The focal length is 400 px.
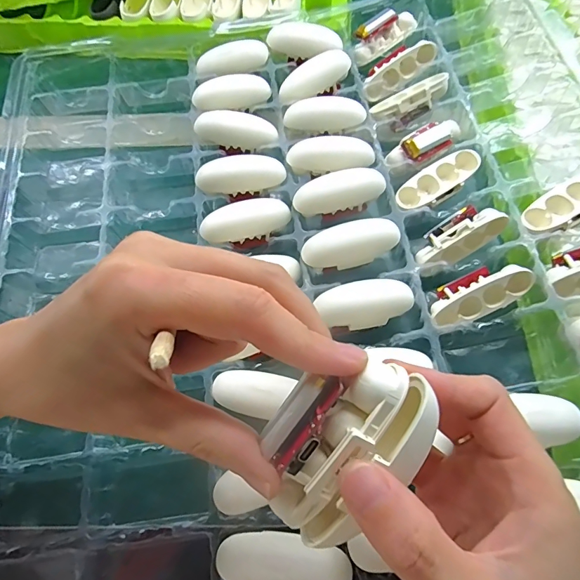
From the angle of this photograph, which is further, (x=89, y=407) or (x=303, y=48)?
(x=303, y=48)

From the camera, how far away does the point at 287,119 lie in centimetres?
34.0

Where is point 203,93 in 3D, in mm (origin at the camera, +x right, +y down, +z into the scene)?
(-72, -164, 336)

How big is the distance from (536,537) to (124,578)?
22.4 cm

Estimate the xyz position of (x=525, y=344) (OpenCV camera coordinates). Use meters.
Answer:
(0.149, 0.035, 0.256)

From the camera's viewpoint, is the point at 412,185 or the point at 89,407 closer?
the point at 89,407

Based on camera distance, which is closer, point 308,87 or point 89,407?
point 89,407

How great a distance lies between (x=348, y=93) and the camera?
34.6 centimetres

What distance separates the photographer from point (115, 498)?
248mm

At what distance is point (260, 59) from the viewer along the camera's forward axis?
14.11 inches

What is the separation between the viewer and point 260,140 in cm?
33.0

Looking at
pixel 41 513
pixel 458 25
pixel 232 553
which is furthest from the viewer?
pixel 458 25

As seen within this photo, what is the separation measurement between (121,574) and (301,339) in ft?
0.704

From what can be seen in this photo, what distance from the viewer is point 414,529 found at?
106mm

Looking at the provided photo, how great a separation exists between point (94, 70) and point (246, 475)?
448 mm

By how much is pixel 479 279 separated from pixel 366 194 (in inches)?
3.85

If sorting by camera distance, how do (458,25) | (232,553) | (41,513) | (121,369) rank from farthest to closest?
(458,25), (41,513), (232,553), (121,369)

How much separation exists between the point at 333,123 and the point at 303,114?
0.090 ft

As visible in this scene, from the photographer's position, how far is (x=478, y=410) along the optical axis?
0.136 m

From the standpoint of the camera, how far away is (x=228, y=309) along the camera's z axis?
0.112m

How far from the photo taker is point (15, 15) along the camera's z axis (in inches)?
16.13

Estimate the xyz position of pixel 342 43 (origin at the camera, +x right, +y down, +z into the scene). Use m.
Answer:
(0.047, -0.223, 0.366)
